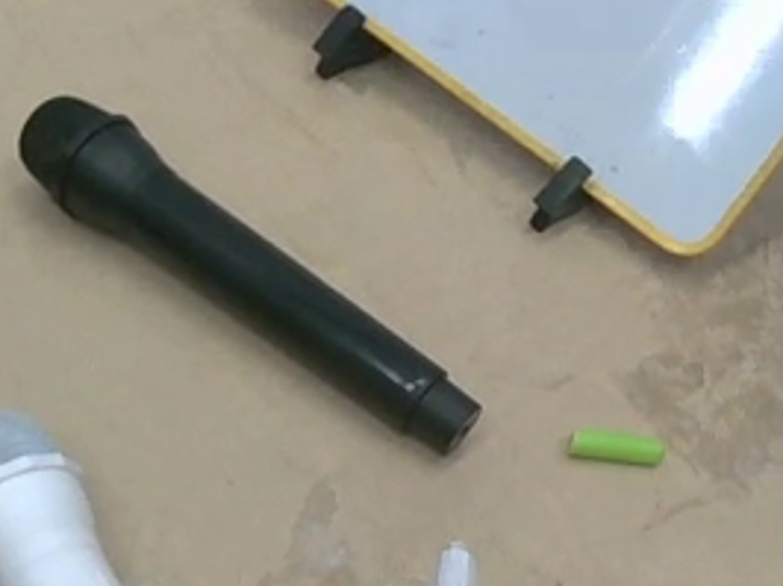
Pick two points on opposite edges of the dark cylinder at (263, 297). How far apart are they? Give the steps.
Real span ≈ 22.8 cm
Opposite edges: (34, 116), (452, 446)
Apparent span = √((452 − 34)² + (446 − 116)²) = 533 px
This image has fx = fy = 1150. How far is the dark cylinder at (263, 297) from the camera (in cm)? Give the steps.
Depth = focal length × real span ÷ apparent span = 1150 × 22.8 ÷ 533 = 49.2 cm
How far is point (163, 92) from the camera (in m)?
0.579
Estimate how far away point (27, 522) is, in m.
0.371
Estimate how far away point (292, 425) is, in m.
0.471
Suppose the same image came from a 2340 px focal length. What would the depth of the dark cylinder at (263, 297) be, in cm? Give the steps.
Depth = focal length × real span ÷ apparent span = 2340 × 22.8 ÷ 533 = 100.1 cm
